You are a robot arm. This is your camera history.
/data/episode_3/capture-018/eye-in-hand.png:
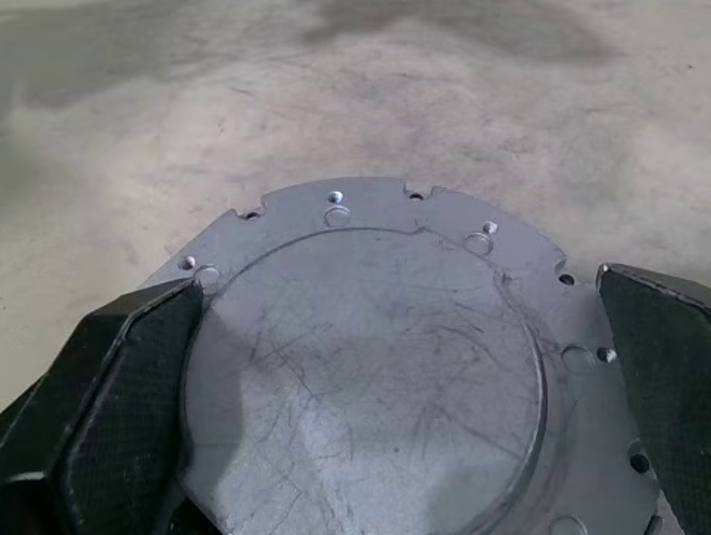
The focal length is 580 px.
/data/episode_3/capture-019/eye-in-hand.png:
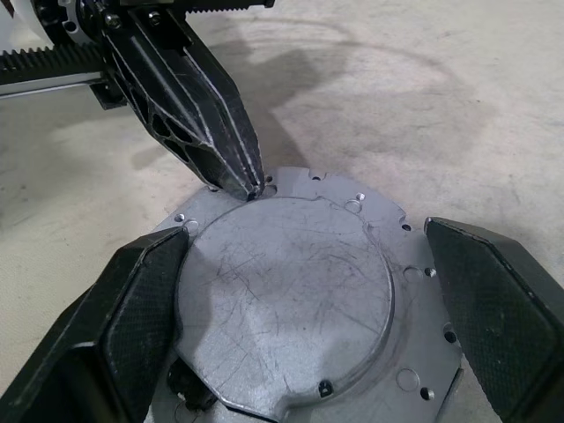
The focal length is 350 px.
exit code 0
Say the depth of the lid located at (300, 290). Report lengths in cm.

8.5 centimetres.

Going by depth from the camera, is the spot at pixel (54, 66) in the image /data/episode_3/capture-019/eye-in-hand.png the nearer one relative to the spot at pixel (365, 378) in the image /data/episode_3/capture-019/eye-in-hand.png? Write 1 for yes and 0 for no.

0

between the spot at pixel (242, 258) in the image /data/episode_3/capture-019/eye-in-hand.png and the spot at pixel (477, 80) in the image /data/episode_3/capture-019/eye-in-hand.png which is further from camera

The spot at pixel (477, 80) in the image /data/episode_3/capture-019/eye-in-hand.png.

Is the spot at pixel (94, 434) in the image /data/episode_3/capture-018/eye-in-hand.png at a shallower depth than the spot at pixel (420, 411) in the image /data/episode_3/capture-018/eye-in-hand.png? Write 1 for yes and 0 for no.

1

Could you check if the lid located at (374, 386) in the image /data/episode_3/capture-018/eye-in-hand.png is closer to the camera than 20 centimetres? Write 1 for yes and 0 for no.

1

